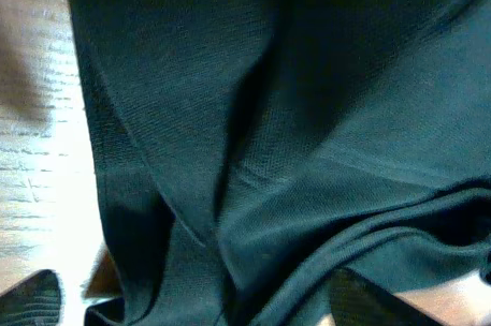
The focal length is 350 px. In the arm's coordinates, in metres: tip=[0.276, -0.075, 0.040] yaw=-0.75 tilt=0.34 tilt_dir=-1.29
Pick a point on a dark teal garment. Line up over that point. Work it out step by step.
Dark teal garment: at (312, 98)
Spot straight below the gripper: (166, 205)
Error right in the picture ≈ 0.045 m
Error up in the picture ≈ 0.038 m
Picture right, in the arm's axes = (cos(yaw), sin(yaw)) = (cos(-0.75), sin(-0.75)) = (0.732, -0.682)
Picture up, in the arm's axes = (-sin(yaw), cos(yaw)) = (0.682, 0.732)
Move = error right × picture right + error up × picture up = 0.045 × (0.732, -0.682) + 0.038 × (0.682, 0.732) = (0.059, -0.003) m
Target = tip + move = (0.276, -0.075) + (0.059, -0.003) = (0.335, -0.078) m
Length of the move = √(0.059² + (-0.003)²) = 0.059 m
Lined up before the move (within 0.02 m)? 0.059 ≥ 0.02, so no
